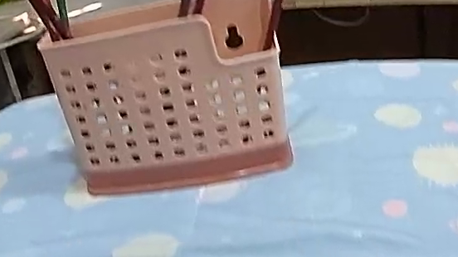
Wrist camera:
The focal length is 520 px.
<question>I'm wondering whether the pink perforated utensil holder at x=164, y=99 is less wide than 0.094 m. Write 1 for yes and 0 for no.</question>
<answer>0</answer>
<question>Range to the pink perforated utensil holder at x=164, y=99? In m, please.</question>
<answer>0.398 m</answer>
